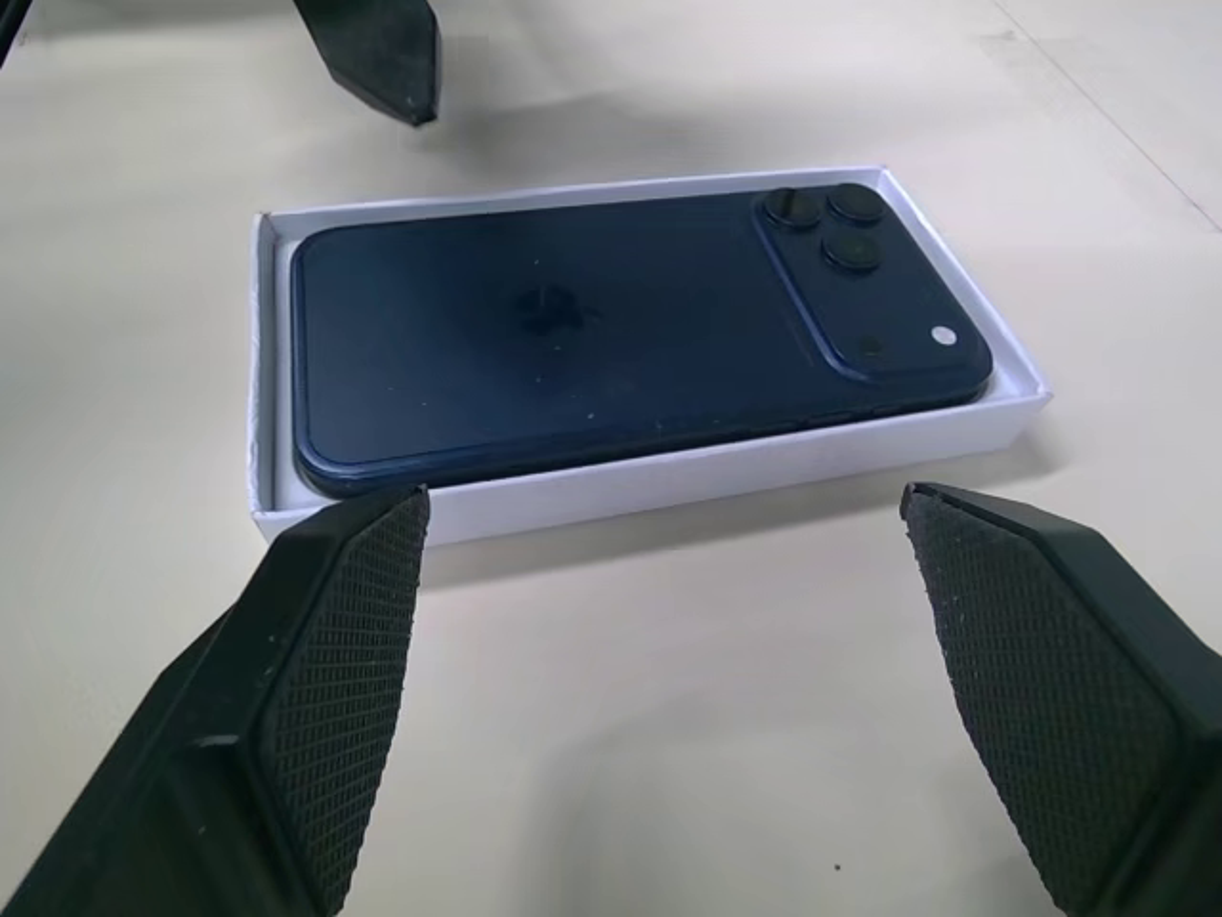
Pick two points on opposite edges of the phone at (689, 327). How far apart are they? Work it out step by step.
True span ≈ 16.4 cm
Endpoints: (292, 366), (957, 302)
Span in the image = √((957 - 292)² + (366 - 302)²) = 668 px
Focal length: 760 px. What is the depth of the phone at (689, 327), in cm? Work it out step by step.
Depth = focal length · true span / span in the image = 760 · 16.4 / 668 = 18.7 cm
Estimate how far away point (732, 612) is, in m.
0.160
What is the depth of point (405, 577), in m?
0.091
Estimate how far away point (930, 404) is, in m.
0.181
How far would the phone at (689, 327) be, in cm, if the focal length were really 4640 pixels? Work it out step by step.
Depth = focal length · true span / span in the image = 4640 · 16.4 / 668 = 113.9 cm
